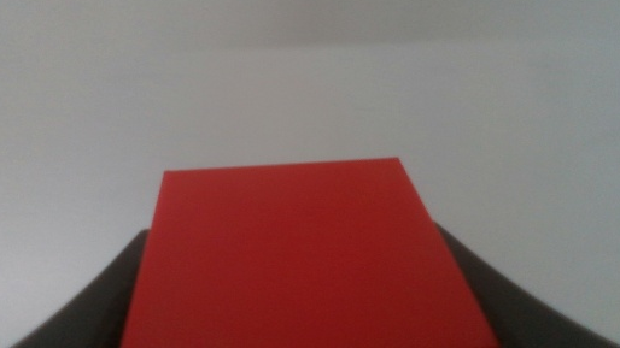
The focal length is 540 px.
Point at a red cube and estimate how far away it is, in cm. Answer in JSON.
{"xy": [302, 258], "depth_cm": 8.7}
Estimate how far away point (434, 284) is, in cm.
8.8
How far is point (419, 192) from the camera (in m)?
0.194
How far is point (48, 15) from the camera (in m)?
0.158
